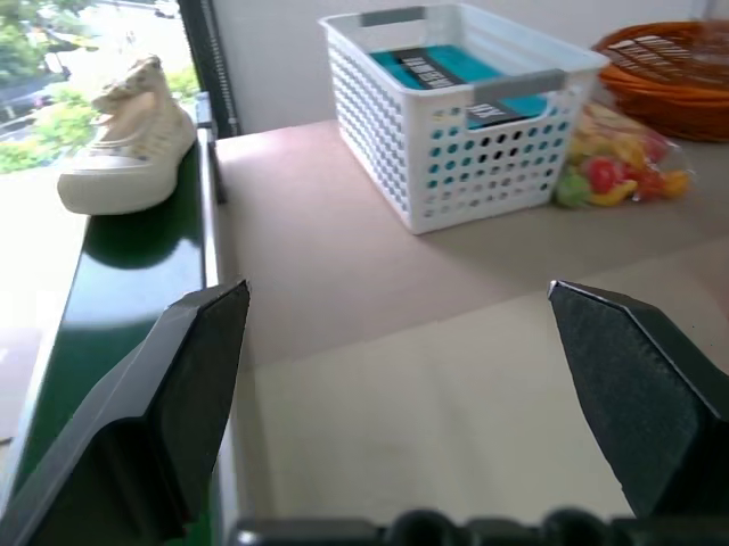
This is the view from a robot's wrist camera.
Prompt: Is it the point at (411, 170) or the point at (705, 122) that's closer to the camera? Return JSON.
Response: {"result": "point at (411, 170)"}

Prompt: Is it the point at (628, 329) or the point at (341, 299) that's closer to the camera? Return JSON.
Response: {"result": "point at (628, 329)"}

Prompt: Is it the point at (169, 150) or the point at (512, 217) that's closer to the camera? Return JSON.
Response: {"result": "point at (169, 150)"}

